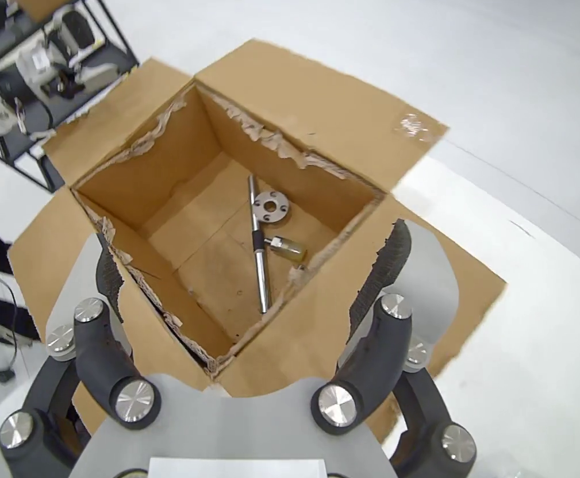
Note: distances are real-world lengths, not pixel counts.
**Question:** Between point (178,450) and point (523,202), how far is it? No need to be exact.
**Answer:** About 135 cm

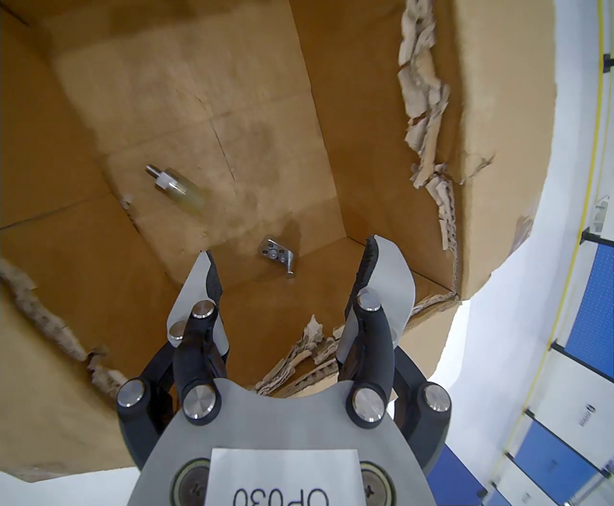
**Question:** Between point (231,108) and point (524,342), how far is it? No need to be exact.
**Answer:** About 324 cm

